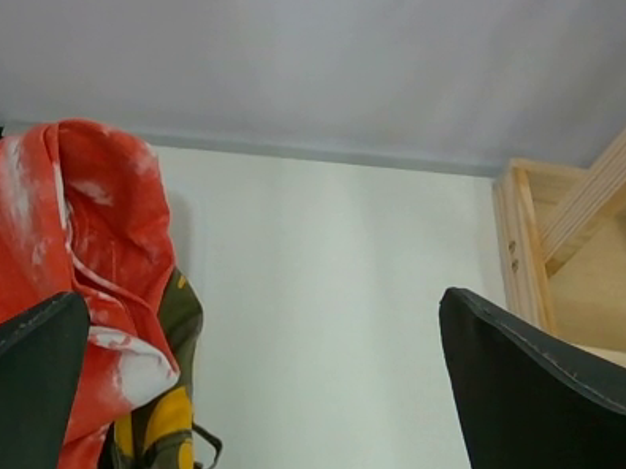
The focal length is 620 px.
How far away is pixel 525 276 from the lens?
609 mm

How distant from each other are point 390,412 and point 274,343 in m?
0.117

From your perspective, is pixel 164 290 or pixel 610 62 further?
pixel 610 62

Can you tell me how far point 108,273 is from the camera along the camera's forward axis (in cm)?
40.0

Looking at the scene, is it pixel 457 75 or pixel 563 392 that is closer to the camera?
pixel 563 392

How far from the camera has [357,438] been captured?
0.524m

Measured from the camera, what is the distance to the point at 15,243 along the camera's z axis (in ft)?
1.086

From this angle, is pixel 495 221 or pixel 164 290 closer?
pixel 164 290

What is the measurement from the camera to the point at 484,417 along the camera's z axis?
0.125 meters

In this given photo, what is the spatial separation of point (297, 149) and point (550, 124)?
0.287 metres

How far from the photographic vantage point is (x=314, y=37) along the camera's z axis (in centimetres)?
60.8

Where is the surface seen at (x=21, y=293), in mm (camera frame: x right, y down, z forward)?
(-180, 37, 368)

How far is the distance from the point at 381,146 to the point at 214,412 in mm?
372

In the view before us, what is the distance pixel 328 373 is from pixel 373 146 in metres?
0.293

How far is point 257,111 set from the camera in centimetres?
68.0

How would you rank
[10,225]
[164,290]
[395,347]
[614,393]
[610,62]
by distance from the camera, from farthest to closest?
[610,62] > [395,347] > [164,290] > [10,225] > [614,393]

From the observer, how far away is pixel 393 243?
655 mm

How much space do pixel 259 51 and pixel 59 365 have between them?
534 millimetres

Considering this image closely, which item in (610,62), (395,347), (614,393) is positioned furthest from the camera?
(610,62)

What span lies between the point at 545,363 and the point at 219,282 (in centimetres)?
50.6

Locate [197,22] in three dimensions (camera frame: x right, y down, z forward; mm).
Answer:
(-112, -204, 585)

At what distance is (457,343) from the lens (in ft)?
0.460

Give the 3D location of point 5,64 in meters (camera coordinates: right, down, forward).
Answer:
(-0.316, -0.176, 0.607)
